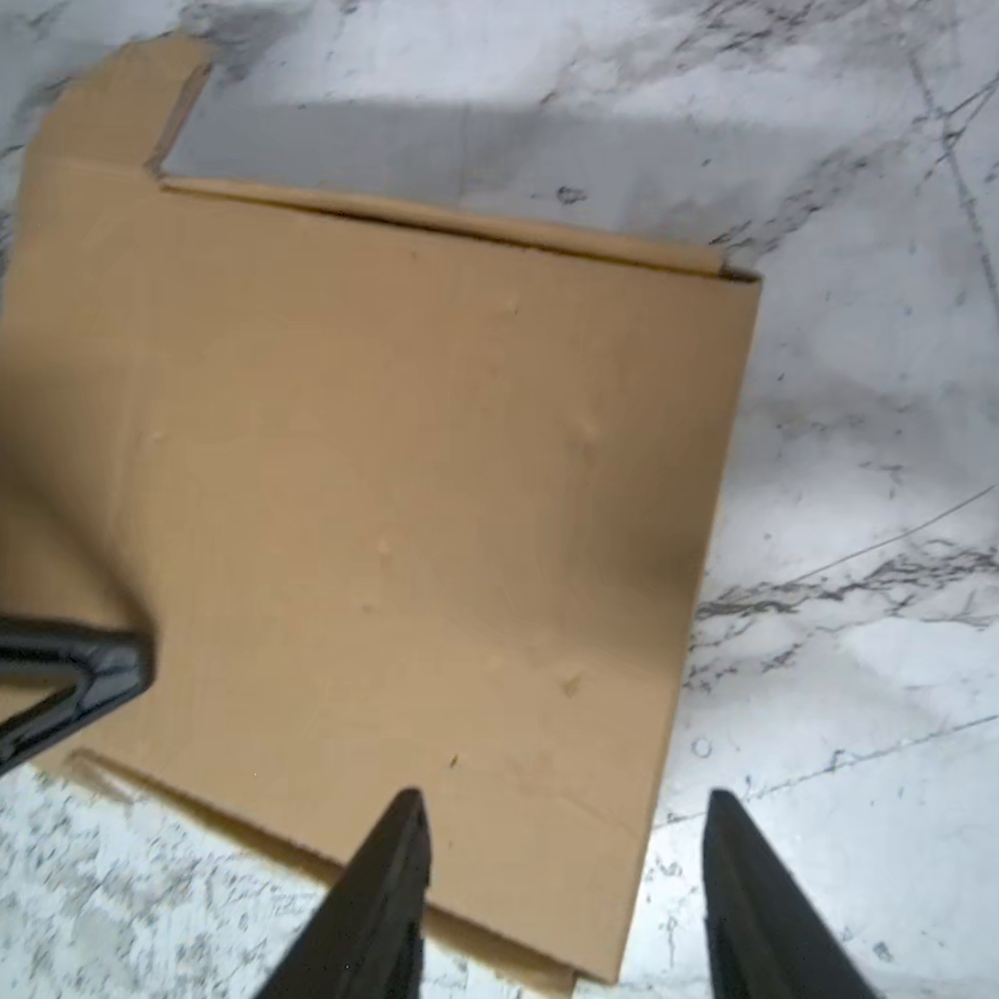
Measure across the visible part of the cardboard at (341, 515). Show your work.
Actual size ~ 15.3 cm
Endpoints: (219, 819), (463, 213)
Apparent size = sqrt((463 - 219)**2 + (819 - 213)**2) = 653 px
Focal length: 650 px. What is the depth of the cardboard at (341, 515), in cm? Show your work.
Depth = focal length * actual size / apparent size = 650 * 15.3 / 653 = 15.2 cm
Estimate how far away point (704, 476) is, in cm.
13.6
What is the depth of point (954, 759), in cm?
16.8
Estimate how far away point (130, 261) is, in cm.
16.9
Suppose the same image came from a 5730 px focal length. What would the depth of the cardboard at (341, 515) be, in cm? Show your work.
Depth = focal length * actual size / apparent size = 5730 * 15.3 / 653 = 134.3 cm
